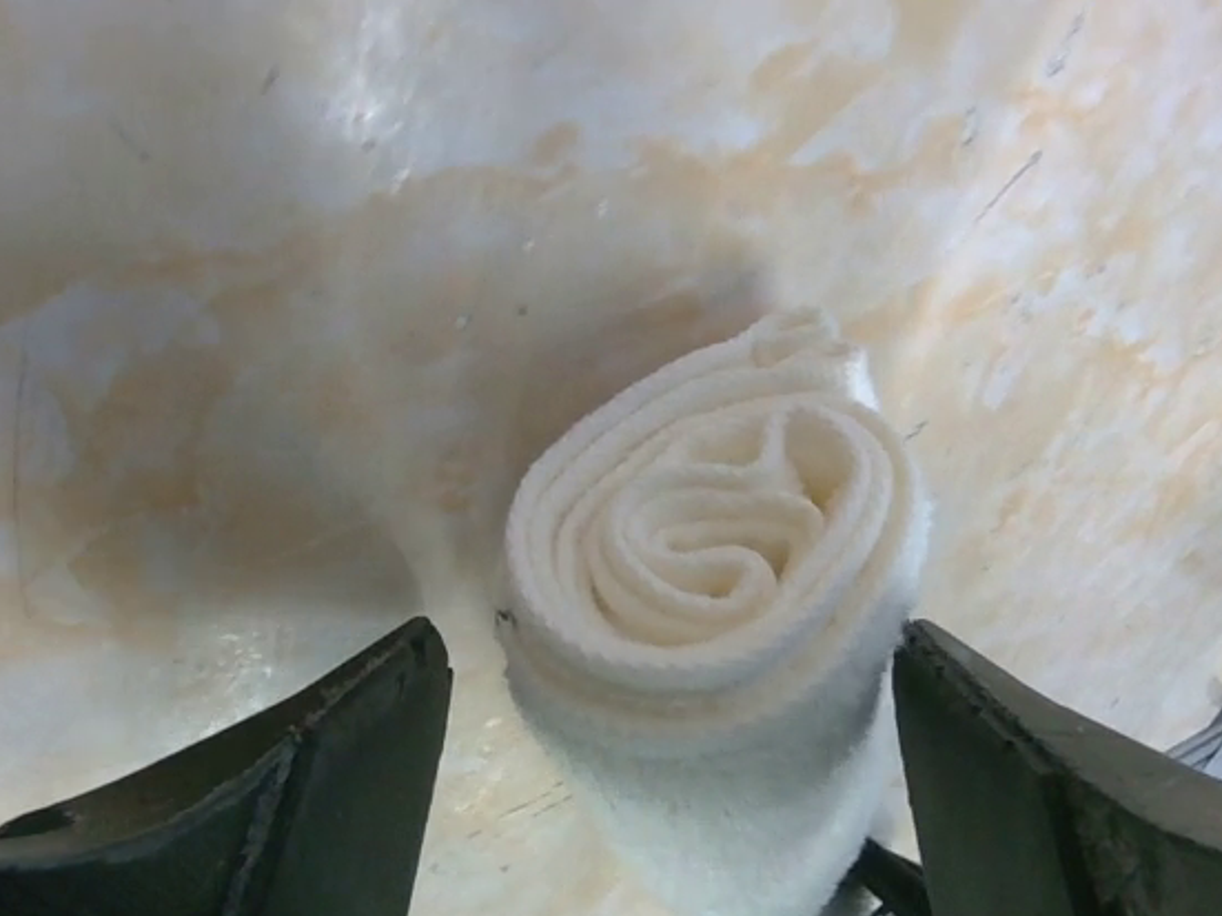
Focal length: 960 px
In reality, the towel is 2.1 inches wide.
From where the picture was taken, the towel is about 5.2 inches away.
